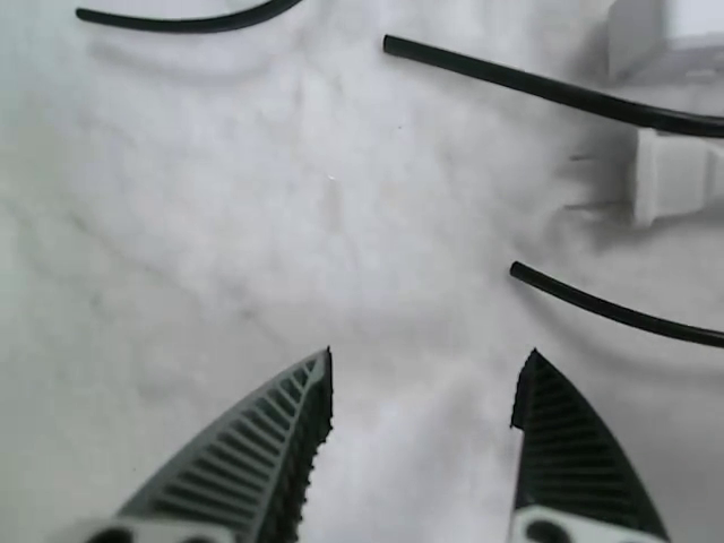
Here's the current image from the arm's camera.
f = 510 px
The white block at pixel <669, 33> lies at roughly 108 mm from the camera.
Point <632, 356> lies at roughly 143 mm from the camera.
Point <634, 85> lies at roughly 134 mm from the camera.
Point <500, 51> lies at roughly 138 mm from the camera.
